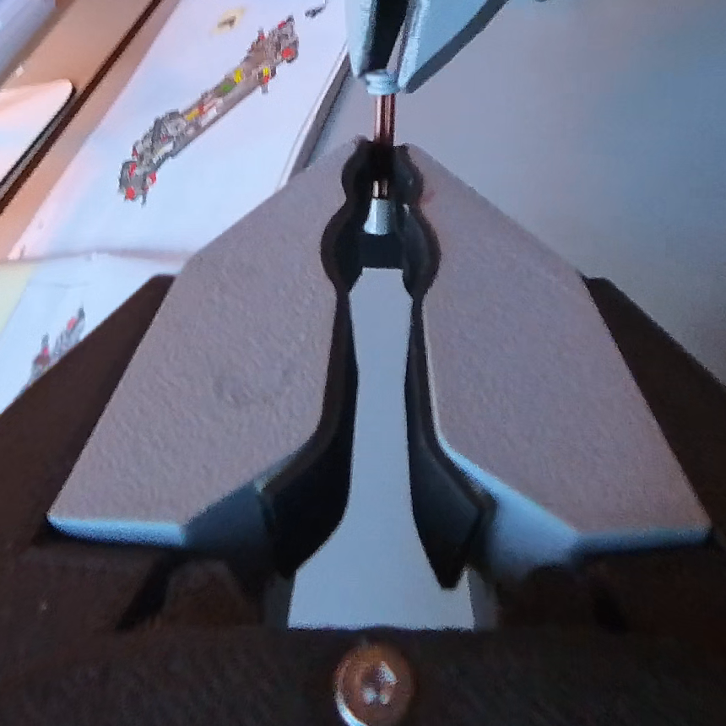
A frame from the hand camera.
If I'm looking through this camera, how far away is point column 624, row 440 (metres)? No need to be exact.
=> 0.08 m.
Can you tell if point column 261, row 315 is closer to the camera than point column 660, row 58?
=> Yes.
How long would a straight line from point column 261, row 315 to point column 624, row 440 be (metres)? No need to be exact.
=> 0.05 m.
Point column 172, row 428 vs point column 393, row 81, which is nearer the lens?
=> Point column 172, row 428.
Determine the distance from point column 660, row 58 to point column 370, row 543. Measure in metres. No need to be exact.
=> 0.20 m.
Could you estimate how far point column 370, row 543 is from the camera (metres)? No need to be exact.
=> 0.21 m.
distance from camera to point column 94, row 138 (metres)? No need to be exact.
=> 0.42 m.
